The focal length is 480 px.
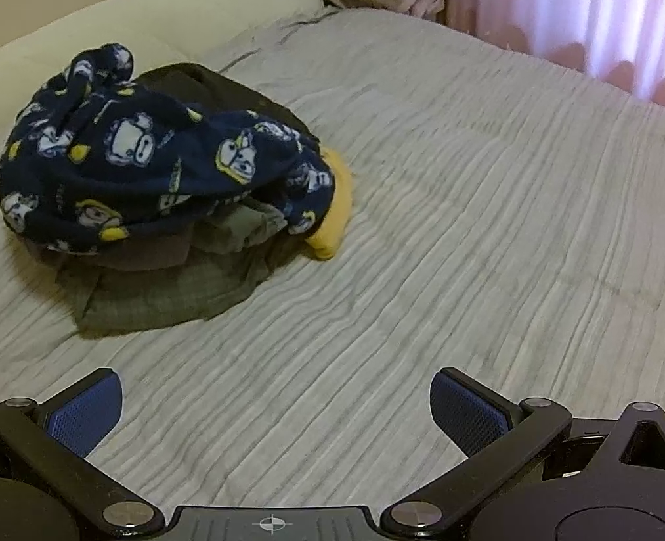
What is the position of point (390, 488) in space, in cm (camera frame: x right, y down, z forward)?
(5.9, 20.2, 42.9)

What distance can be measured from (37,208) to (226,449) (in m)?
0.331

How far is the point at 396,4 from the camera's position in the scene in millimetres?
1333

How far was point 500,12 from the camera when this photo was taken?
1.553 metres

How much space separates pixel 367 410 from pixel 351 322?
11.5 centimetres

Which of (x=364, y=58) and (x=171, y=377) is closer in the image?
(x=171, y=377)

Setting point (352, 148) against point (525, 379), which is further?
point (352, 148)

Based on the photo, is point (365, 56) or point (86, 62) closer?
point (86, 62)

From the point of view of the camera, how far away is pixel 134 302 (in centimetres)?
55.9

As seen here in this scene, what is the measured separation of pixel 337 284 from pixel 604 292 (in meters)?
0.360

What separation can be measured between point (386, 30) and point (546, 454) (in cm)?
133.5

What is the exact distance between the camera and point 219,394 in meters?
0.502

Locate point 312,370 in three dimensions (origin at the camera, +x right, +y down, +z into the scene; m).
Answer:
(-0.021, 0.107, 0.522)

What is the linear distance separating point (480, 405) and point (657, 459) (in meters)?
0.043

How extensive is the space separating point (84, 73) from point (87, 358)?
36.8 centimetres

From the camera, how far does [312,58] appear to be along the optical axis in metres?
1.091

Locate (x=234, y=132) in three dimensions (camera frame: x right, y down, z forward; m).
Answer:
(-0.106, -0.153, 0.522)

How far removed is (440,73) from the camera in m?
1.031

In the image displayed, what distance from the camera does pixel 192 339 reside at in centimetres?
55.2

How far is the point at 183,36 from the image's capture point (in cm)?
104.0

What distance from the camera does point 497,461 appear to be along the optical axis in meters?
0.075
